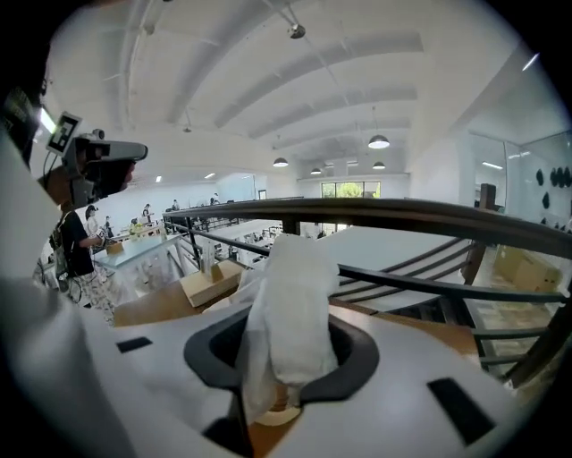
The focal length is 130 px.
Tell me the distance from the viewpoint to point x=384, y=139. Answer: Depth: 227 cm.
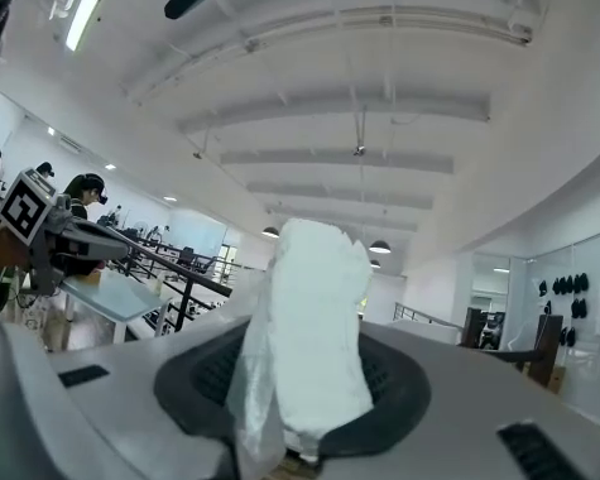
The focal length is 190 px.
Tell me the distance from the viewpoint to point x=200, y=84. Answer: Depth: 217 cm.
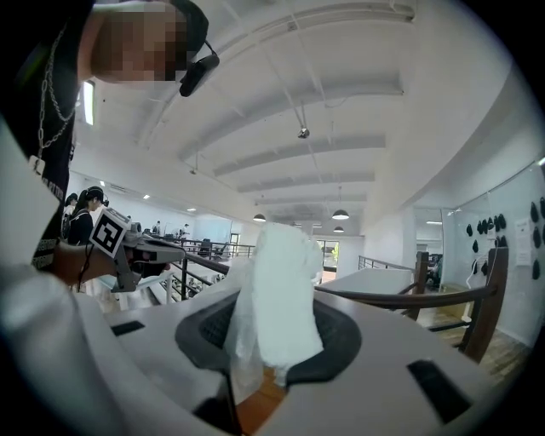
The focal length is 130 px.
Tell me the distance from the viewpoint to point x=331, y=192. Answer: Depth: 486 cm.
